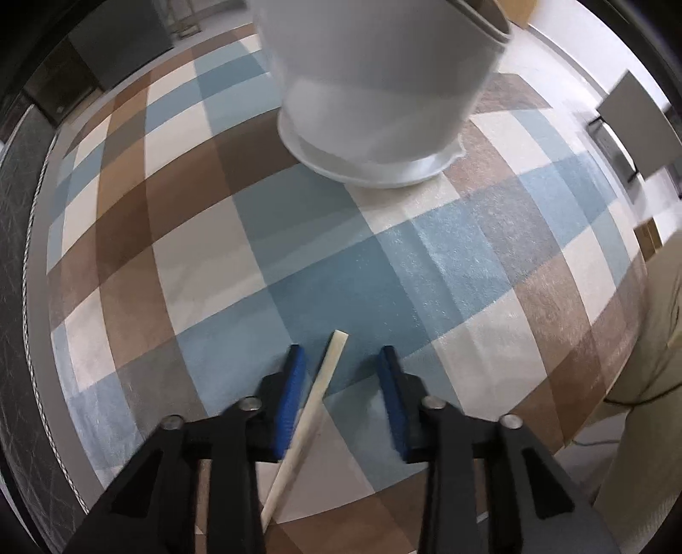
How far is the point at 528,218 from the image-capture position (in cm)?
12.5

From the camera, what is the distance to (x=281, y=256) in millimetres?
120

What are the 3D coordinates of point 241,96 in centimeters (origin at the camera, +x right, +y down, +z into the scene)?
(-7.3, -14.4, 14.6)

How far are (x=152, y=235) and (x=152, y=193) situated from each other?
3.3 centimetres

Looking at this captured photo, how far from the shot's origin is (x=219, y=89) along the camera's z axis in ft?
0.490

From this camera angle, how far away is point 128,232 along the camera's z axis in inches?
4.91

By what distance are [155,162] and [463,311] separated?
0.705 feet

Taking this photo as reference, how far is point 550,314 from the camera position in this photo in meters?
0.113

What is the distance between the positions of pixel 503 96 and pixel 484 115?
55 mm

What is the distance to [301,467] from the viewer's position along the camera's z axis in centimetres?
10.1

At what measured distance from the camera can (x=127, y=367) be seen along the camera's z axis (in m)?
0.109

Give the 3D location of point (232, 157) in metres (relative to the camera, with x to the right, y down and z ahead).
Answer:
(-0.064, -0.079, 0.133)

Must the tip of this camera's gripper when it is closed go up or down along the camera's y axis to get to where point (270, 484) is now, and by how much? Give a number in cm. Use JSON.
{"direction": "down", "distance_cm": 6.0}

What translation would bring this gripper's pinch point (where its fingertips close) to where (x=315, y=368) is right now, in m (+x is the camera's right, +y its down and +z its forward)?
(-0.010, -0.001, -0.020)

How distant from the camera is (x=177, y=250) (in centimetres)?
12.2

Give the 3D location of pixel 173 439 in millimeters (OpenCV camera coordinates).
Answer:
(-47, 42, 55)

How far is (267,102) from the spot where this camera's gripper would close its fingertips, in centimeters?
17.3

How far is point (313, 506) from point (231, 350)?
89 millimetres

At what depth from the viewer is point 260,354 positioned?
112 mm

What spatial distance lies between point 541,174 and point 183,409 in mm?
268

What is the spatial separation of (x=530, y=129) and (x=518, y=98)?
1.90 inches

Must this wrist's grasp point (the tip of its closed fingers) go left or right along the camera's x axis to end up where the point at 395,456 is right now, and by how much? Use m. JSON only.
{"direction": "right", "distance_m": 0.026}
